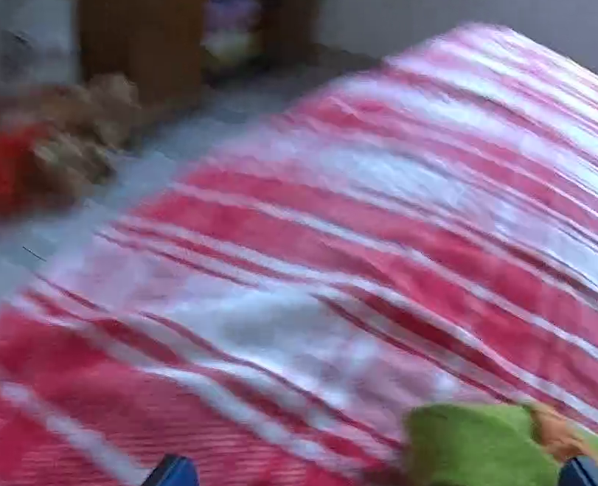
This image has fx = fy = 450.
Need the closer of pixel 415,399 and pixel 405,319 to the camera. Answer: Pixel 415,399.
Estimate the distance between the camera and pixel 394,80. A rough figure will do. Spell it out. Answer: Nineteen inches.
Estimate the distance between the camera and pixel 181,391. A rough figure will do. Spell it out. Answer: Six inches.
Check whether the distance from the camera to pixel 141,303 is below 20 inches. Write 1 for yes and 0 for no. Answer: 1
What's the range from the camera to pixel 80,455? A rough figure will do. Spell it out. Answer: Five inches.
